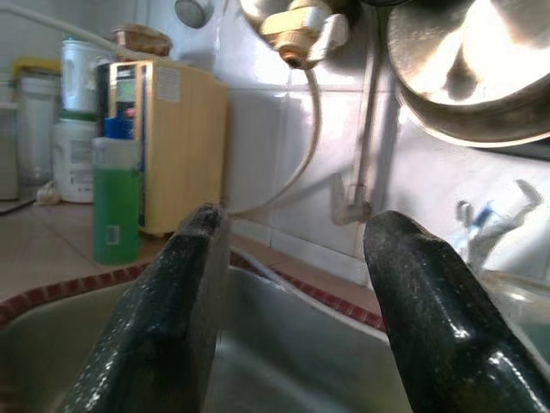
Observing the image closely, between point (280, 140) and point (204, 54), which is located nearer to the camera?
point (280, 140)

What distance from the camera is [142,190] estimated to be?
21.24 inches

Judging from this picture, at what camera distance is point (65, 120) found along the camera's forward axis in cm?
73.5

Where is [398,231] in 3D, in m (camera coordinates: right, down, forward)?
(0.030, 0.007, 0.084)

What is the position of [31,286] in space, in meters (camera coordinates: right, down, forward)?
(-0.285, 0.100, 0.402)

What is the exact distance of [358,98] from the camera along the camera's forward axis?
48.6 cm

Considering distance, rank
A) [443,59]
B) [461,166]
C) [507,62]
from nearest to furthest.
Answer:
1. [507,62]
2. [443,59]
3. [461,166]

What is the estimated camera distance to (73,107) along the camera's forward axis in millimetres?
738

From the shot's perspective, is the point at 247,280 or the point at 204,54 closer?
the point at 247,280

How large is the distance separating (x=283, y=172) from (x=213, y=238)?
1.687 ft

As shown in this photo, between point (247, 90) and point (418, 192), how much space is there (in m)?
0.354

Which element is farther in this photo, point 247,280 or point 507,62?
point 247,280

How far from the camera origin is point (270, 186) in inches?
23.95

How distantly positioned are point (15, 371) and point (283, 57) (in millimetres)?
421

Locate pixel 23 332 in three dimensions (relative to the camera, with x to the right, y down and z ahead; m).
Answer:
(-0.269, 0.140, 0.369)

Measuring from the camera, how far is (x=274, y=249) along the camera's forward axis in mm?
610

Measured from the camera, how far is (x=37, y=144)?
0.862 metres

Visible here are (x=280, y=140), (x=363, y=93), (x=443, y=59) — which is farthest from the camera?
(x=280, y=140)

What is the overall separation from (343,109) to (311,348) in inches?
13.21

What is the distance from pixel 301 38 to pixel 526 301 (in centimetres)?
29.3

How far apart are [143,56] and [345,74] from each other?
34.0cm

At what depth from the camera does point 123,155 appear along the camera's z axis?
458 mm

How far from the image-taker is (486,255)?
1.183ft
